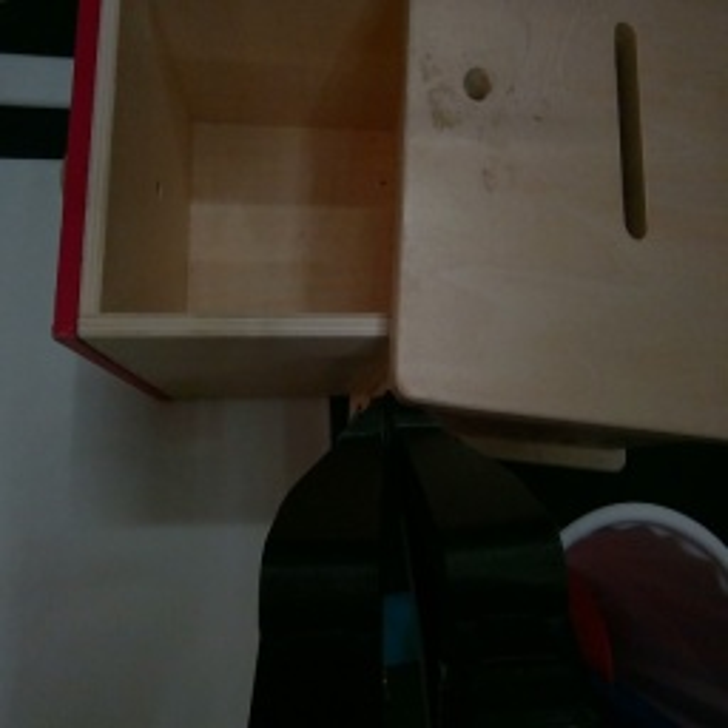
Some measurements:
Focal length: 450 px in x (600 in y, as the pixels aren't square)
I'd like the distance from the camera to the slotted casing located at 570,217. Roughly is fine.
136 mm
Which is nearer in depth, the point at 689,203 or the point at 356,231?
The point at 689,203
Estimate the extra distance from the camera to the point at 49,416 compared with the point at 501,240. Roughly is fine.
66 mm
